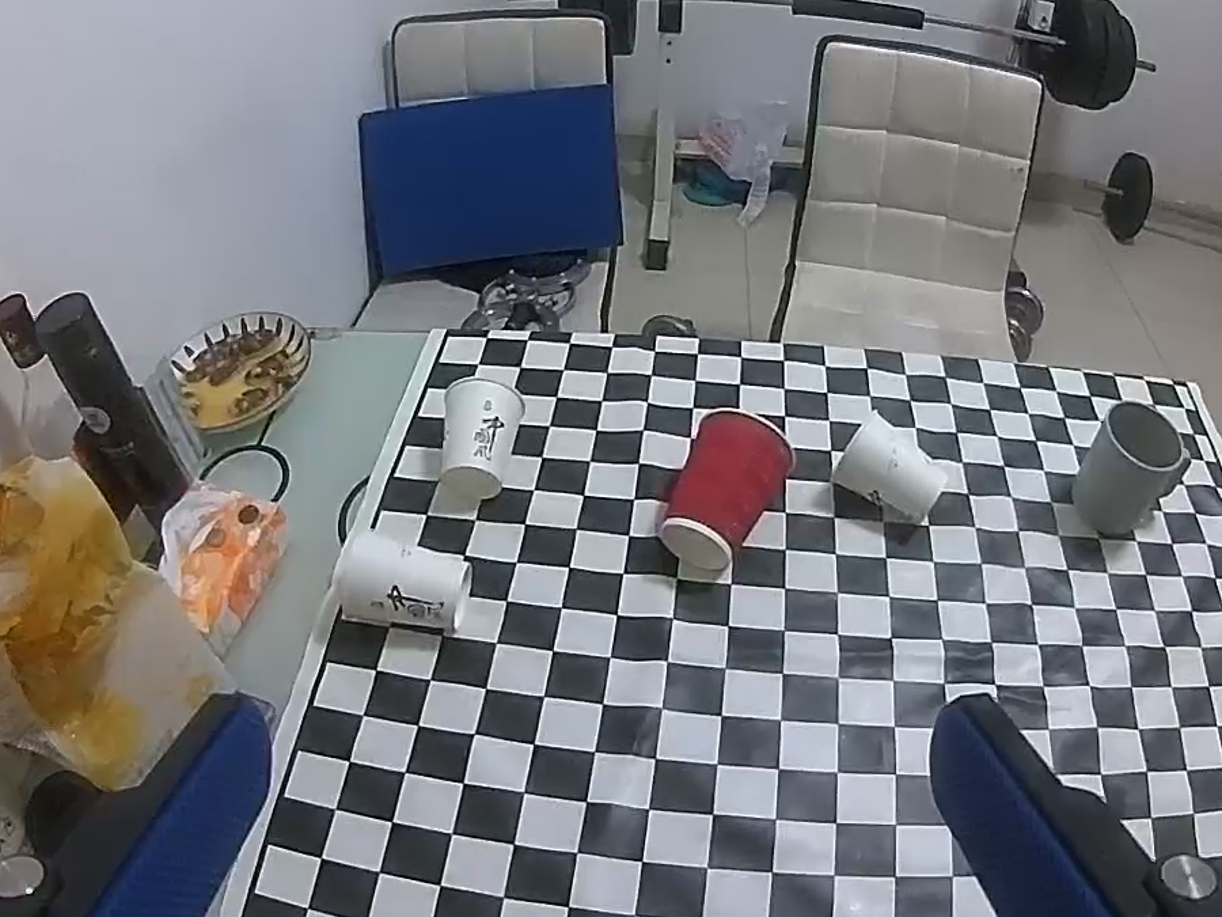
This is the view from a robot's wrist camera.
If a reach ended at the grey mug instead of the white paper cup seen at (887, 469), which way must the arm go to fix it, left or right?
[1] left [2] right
[1]
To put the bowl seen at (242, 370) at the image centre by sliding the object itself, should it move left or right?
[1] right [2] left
[1]
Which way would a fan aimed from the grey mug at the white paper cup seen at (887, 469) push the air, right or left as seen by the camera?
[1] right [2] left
[2]
